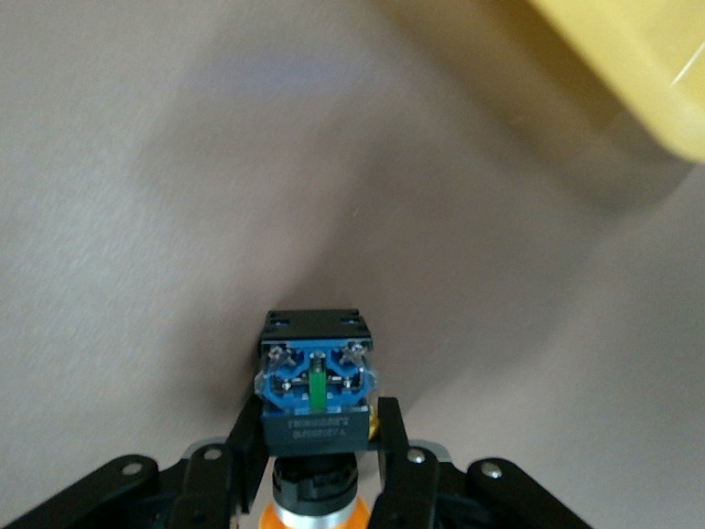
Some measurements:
**Question:** How far does the camera sit from the yellow-capped button at 314,403 (centimetres)?
**Answer:** 12.4

**Question:** What distance separates the spot at pixel 32,308 from the camera (centimetres)?
**Answer:** 13.3

**Question:** How far away from the viewer does the spot at pixel 141,243 sit (centimetres)?
**Answer:** 13.6

**Question:** Of the two, the spot at pixel 49,109 and the spot at pixel 179,449, which is closest to the camera?
**Answer:** spot at pixel 49,109

**Question:** Estimate how far from the lens the spot at pixel 644,218 is. Use centimetres.
**Answer:** 16.9

